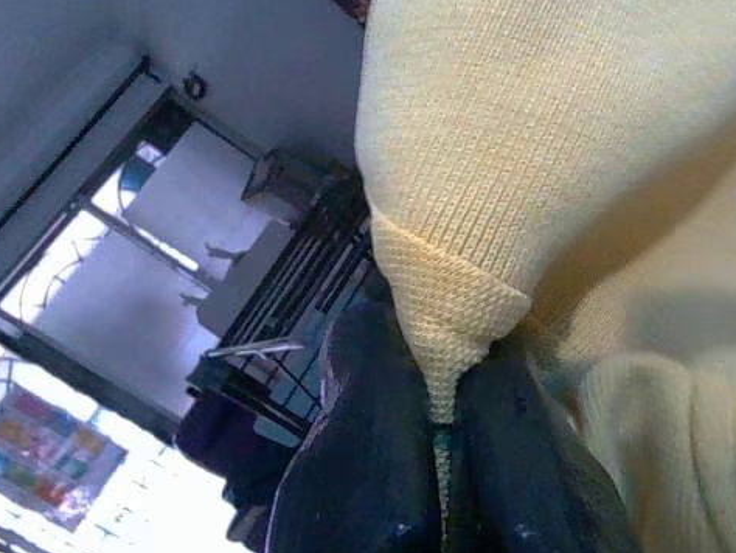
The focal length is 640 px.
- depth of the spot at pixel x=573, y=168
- The spot at pixel x=573, y=168 sits about 7.7 centimetres away.
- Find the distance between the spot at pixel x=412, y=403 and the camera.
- About 6.7 centimetres from the camera.
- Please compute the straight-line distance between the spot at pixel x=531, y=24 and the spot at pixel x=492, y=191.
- They're about 2.4 centimetres apart.
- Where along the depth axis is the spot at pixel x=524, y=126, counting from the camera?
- Estimated at 7.7 centimetres.
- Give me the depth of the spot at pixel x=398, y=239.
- Depth: 7.5 centimetres.
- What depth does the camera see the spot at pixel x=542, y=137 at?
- That's 7.7 centimetres.
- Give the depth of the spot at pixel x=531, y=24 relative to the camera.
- Roughly 8.1 centimetres from the viewpoint.
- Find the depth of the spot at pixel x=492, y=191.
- I'd estimate 7.4 centimetres.
